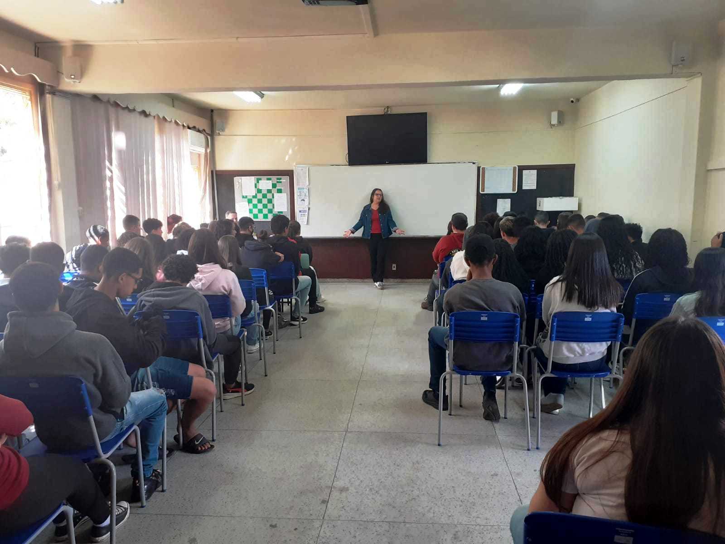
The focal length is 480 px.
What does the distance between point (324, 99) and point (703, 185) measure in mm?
5183

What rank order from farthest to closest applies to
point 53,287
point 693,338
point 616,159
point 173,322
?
point 616,159, point 173,322, point 53,287, point 693,338

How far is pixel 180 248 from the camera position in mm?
4570

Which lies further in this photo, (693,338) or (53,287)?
(53,287)

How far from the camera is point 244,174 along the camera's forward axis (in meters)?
8.70

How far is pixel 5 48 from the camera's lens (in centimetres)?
419

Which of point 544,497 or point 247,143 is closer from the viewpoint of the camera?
point 544,497

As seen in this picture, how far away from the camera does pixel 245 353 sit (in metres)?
3.85

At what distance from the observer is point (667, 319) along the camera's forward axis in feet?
3.61

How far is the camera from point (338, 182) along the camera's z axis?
834cm

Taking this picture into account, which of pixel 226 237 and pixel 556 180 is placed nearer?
pixel 226 237

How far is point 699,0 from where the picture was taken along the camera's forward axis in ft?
13.0

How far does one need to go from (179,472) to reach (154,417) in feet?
1.45

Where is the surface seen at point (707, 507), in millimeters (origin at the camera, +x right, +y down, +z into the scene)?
(694, 474, 973)

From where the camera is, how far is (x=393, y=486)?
248cm

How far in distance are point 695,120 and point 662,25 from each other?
93cm

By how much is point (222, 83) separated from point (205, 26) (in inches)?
24.0

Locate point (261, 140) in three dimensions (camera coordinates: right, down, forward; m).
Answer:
(-1.79, -2.33, 8.59)

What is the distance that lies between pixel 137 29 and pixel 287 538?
14.9 feet

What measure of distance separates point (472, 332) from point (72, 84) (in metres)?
4.74

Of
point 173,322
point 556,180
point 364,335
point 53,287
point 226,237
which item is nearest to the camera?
point 53,287

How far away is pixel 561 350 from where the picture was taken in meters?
2.88

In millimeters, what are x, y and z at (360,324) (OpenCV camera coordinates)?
(-19, 631, 5773)
